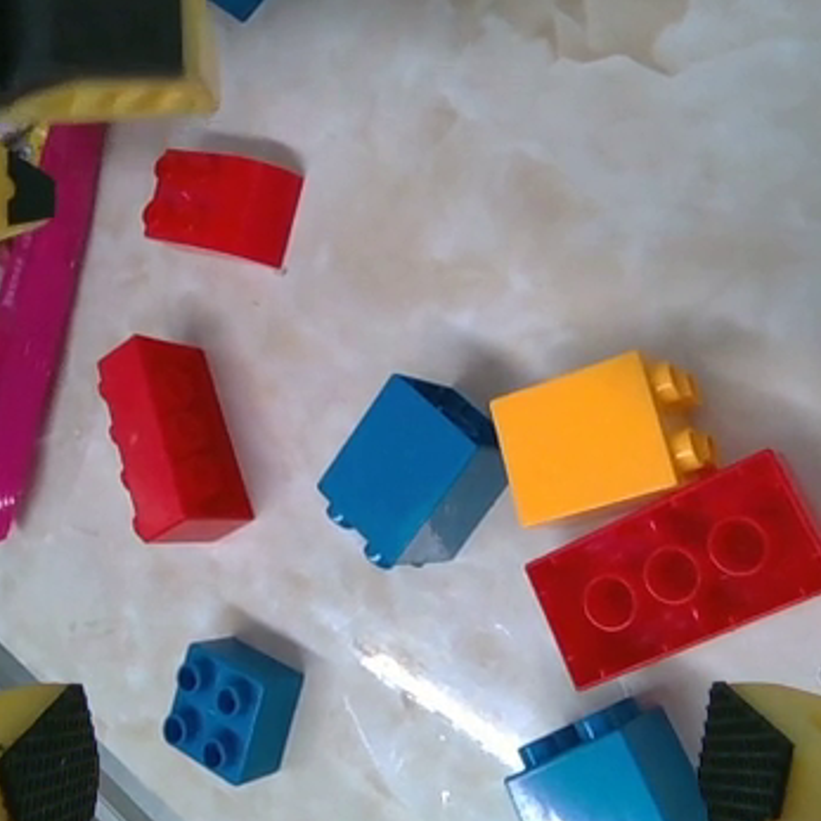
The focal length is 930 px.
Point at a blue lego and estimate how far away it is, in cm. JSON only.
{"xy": [412, 481], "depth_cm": 23.4}
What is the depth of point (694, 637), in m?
0.203
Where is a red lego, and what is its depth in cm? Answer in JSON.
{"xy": [729, 547], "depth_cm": 20.3}
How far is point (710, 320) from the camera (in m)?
0.232
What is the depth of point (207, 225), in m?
0.302
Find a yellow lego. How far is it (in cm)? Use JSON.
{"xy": [597, 438], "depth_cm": 21.0}
